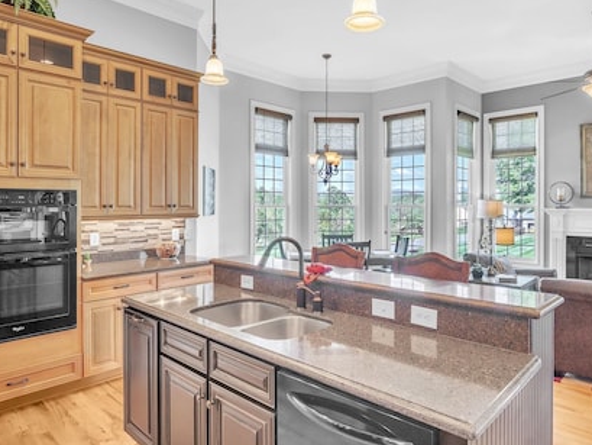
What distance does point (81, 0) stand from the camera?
3.98m

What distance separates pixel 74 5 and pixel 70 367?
9.99ft

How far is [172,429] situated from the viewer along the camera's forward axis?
232 cm

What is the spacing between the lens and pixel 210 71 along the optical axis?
2.94m

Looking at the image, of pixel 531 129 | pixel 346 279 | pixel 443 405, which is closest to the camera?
pixel 443 405

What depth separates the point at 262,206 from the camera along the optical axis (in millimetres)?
6795

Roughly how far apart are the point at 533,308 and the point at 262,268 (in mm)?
1594

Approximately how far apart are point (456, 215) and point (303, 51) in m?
3.32

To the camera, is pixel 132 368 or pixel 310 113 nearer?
pixel 132 368

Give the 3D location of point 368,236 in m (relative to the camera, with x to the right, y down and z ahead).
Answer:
(1.22, 0.23, 7.24)

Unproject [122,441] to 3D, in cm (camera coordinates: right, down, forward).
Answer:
(-106, 134, 288)

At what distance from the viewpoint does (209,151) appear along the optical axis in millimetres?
5224

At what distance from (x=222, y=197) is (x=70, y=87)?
2.87 meters

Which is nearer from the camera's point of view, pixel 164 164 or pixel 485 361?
pixel 485 361

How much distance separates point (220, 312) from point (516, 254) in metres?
5.95

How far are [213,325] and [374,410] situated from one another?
3.09ft

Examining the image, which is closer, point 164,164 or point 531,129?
point 164,164

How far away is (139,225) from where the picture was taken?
447 centimetres

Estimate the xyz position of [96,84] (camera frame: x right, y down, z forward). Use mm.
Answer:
(-1687, -1178, 3826)

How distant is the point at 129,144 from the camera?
4042mm

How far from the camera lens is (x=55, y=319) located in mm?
3427

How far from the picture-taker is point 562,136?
630cm

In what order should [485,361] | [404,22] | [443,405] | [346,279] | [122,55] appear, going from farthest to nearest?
1. [404,22]
2. [122,55]
3. [346,279]
4. [485,361]
5. [443,405]
